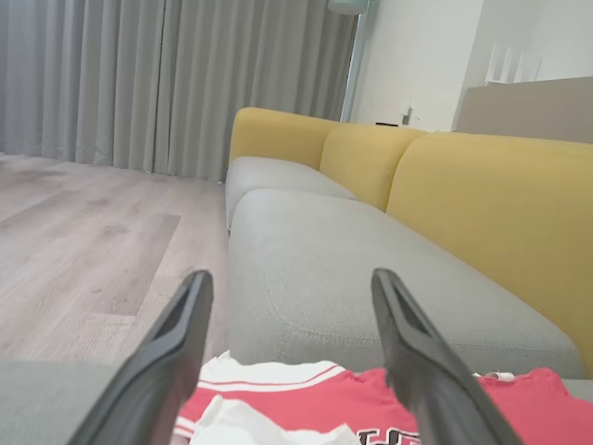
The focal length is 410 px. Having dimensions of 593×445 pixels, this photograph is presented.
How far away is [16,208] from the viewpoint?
1918mm

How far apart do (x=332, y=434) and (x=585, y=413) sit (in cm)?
28.4

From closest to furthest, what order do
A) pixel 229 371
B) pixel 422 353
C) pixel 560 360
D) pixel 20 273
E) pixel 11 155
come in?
pixel 422 353 < pixel 229 371 < pixel 560 360 < pixel 20 273 < pixel 11 155

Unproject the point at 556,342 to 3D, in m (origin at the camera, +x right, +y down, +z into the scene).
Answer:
(0.438, 0.202, 0.669)

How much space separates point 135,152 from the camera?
11.226 feet

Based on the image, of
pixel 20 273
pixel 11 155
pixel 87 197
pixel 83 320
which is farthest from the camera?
pixel 11 155

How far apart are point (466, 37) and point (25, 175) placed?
2.699 m

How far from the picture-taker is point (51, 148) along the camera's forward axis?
329.1 centimetres

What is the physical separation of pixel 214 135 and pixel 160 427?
359.0 cm

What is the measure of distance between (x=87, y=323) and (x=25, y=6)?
3.099 metres

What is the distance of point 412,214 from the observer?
4.759 ft

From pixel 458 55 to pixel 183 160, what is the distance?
2.362 metres

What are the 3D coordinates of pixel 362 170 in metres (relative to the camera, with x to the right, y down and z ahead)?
(0.312, -0.244, 1.966)

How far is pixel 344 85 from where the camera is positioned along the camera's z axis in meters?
3.605

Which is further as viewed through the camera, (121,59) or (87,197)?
(121,59)

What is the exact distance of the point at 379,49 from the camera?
293.5cm

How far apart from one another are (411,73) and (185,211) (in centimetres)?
151.4

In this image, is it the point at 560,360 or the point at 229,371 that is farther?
the point at 560,360

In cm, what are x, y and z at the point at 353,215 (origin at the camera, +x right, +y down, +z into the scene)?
(17.3, -1.9, 125.7)

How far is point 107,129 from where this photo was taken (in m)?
3.339

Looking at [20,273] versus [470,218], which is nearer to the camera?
[470,218]

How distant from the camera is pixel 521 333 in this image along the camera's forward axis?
660mm

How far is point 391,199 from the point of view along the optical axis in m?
1.645
